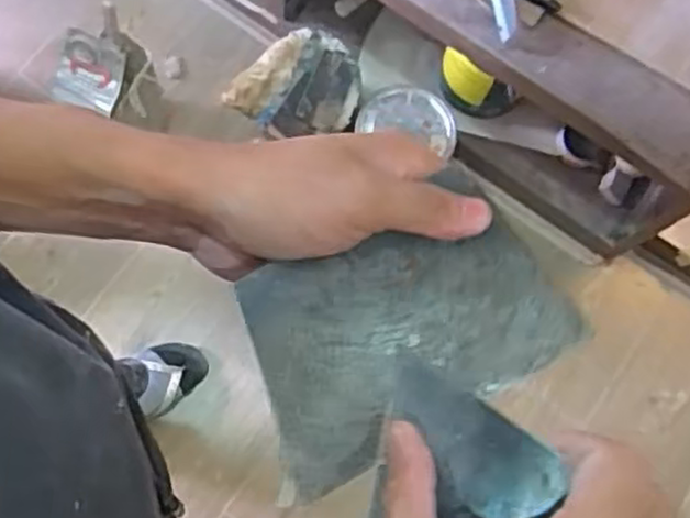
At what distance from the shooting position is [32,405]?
1.195 feet

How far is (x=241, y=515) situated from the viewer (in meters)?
1.365

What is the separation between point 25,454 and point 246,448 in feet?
3.532

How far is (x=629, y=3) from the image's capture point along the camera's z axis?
1.195 meters

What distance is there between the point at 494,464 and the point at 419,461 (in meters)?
0.030

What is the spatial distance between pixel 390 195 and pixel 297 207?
0.126 ft

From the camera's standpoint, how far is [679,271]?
146.2cm

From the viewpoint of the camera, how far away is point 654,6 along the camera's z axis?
119.9 cm

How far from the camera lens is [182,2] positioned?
5.104ft

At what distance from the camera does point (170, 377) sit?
1395 mm

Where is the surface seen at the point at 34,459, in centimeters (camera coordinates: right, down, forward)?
(-13.6, 8.7, 34.8)

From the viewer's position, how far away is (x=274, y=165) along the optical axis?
0.335 m

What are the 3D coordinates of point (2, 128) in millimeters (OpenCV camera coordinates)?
(-145, -55, 335)

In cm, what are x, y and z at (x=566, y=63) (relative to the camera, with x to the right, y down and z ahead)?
(29.0, -26.2, 116.3)

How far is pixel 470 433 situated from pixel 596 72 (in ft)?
3.006

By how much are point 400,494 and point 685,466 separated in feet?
4.172

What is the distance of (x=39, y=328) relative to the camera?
40.3 cm
